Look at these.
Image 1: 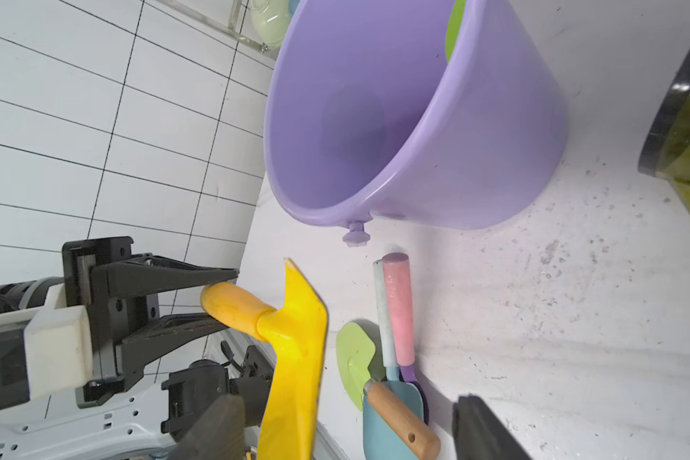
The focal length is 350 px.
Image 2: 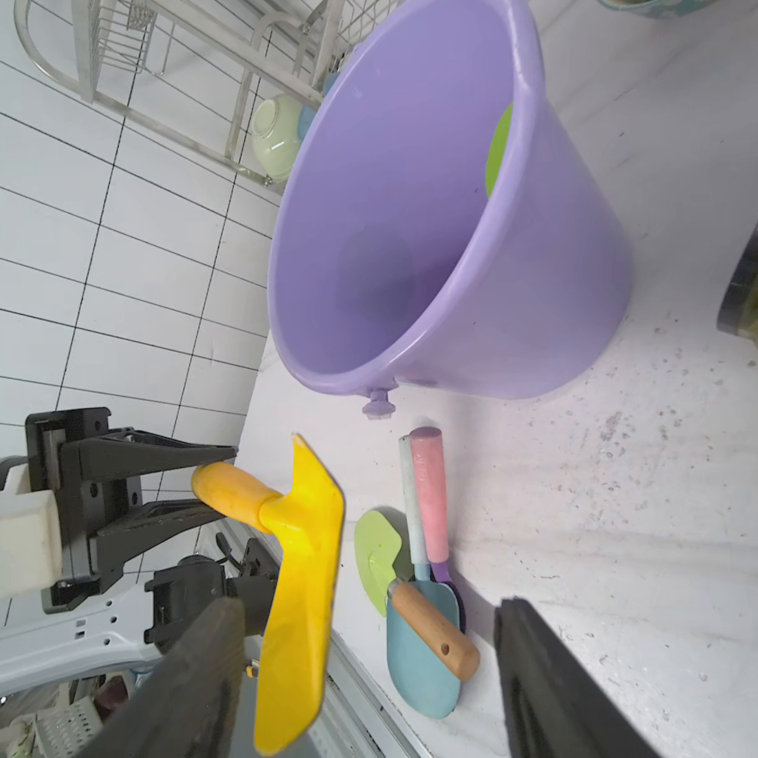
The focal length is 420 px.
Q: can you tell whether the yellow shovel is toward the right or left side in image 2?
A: Left.
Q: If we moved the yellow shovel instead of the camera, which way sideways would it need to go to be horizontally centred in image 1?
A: Right.
